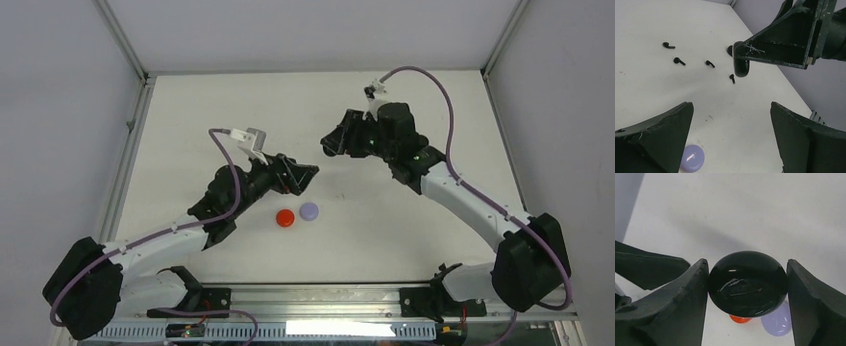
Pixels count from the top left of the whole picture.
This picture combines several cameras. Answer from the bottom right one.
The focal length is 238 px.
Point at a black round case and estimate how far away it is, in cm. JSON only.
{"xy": [747, 284], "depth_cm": 13.8}
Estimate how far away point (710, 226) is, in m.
0.456
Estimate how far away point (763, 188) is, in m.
0.394
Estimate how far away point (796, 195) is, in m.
0.356
